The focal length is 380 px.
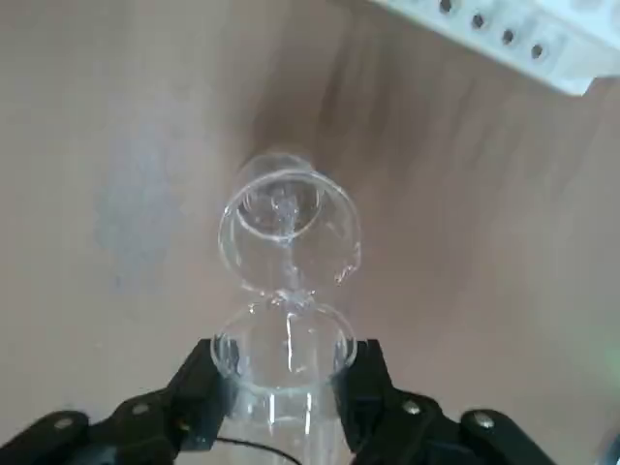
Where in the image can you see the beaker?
(282, 340)

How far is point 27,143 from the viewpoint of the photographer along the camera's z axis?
25.2 cm

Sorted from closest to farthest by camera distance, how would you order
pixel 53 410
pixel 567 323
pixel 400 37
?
pixel 400 37 → pixel 53 410 → pixel 567 323

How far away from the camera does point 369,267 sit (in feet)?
1.08

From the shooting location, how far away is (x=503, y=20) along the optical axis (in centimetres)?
26.5

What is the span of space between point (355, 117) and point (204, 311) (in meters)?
0.20

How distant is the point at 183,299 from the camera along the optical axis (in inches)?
12.30

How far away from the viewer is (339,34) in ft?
0.85

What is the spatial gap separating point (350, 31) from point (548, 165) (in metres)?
0.20

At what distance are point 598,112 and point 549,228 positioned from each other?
0.339 feet

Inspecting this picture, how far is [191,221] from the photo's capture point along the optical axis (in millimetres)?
289

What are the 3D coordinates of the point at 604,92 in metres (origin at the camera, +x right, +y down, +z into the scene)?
(0.238, -0.118, 0.304)

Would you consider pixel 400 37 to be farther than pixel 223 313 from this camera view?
No

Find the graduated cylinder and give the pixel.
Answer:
(290, 229)

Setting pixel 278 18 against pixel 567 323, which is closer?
pixel 278 18

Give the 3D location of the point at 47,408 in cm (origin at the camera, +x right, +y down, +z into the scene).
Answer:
(-23.5, 15.3, 33.0)

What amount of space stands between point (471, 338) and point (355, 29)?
305 millimetres

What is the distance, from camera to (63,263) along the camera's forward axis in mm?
285

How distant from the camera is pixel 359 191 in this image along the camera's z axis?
0.991 ft
